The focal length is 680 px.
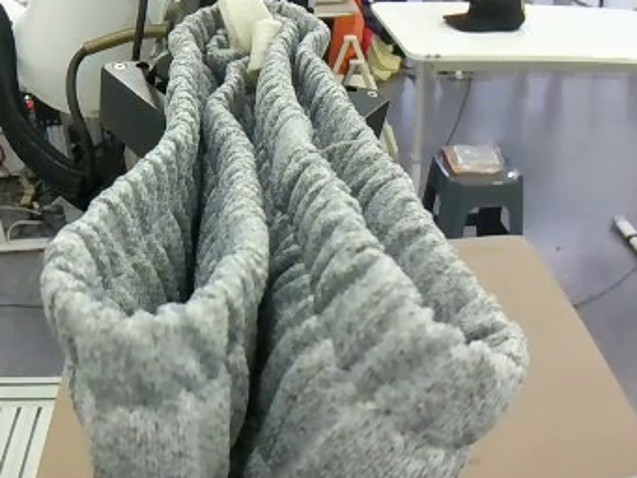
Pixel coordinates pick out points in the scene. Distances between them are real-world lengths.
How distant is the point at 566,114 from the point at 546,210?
1093mm

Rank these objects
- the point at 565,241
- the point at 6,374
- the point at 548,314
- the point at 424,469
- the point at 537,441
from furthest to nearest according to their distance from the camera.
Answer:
the point at 565,241, the point at 6,374, the point at 548,314, the point at 537,441, the point at 424,469

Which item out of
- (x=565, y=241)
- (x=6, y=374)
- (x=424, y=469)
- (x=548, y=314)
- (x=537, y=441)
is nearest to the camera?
(x=424, y=469)

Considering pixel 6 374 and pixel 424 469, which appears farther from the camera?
pixel 6 374

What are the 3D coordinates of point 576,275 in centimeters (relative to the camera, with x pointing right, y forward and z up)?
(91.0, 228.1, -13.0)

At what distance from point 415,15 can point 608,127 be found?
1.865 m

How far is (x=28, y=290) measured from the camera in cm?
227.9

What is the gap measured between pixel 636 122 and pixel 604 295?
5.507 ft

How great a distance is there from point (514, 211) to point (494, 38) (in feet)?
1.881

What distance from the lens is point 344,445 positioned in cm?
7.2

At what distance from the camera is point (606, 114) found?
3.510 meters

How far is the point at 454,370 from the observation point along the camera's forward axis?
68 millimetres

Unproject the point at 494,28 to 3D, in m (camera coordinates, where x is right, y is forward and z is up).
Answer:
(0.511, 1.839, 0.591)

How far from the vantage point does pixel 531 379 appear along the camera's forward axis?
68.1cm

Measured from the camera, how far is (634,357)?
1.914 m

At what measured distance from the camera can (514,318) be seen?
2.516 ft

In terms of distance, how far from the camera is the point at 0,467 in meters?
0.742

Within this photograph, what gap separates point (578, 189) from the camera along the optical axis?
280.9 cm

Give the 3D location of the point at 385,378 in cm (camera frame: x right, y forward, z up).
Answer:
(0.7, 7.1, -1.5)

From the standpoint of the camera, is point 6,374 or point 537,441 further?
point 6,374

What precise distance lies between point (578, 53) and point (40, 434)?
160.2 cm

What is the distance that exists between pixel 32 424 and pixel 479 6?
1.581 meters

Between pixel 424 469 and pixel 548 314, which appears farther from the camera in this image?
pixel 548 314
